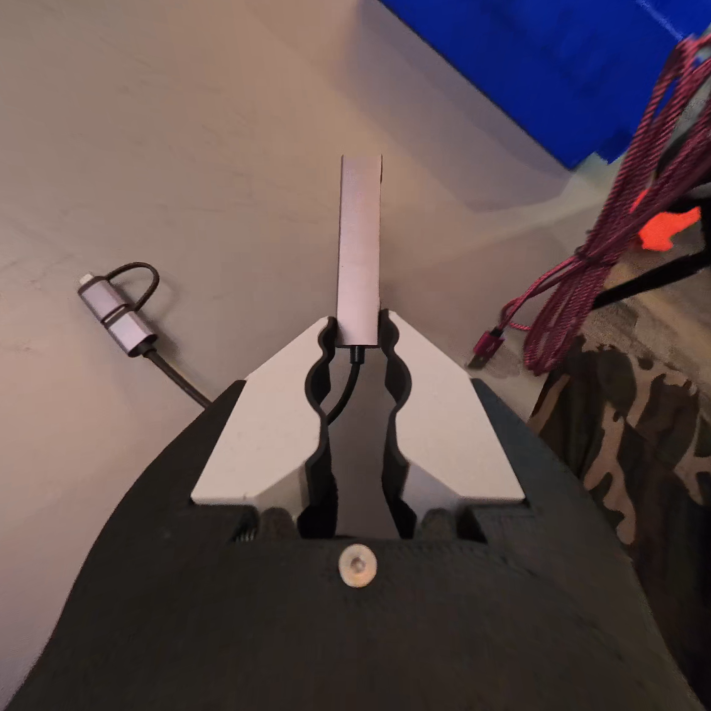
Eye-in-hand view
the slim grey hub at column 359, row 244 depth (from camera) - 6 inches.
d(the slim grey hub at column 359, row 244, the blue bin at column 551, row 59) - 10 inches.
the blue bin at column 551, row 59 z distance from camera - 10 inches.
